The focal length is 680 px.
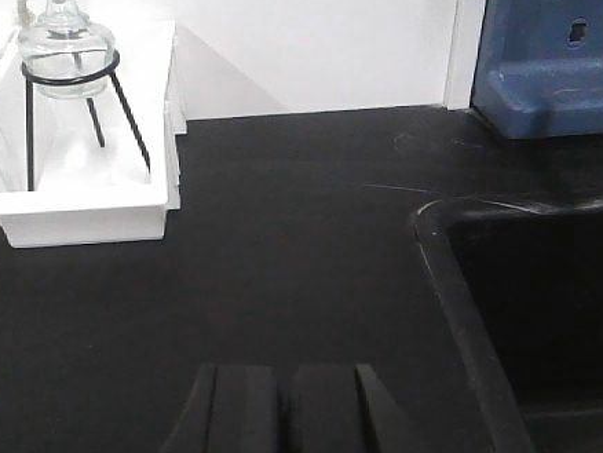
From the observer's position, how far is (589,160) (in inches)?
26.15

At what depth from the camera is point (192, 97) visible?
0.739 metres

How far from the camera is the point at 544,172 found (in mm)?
651

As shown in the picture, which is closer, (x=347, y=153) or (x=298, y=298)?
(x=298, y=298)

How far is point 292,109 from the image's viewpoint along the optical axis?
0.756m

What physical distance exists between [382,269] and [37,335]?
0.266m

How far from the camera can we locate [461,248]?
60.6 centimetres

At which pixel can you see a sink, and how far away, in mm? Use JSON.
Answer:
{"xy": [592, 325], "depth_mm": 688}

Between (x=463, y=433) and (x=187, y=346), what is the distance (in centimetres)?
19.6

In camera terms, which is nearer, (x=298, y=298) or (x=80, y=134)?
(x=298, y=298)

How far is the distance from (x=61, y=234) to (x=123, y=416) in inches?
7.62

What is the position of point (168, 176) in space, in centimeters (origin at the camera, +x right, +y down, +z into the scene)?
(-11.0, -4.1, 56.4)

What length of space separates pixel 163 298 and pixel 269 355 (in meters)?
0.103

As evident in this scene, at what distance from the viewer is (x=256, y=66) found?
72.3 centimetres

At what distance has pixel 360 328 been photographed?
19.68 inches

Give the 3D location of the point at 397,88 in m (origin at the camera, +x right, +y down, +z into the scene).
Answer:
(0.104, -0.150, 0.753)

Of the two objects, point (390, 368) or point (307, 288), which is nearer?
point (390, 368)

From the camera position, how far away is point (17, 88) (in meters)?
0.608
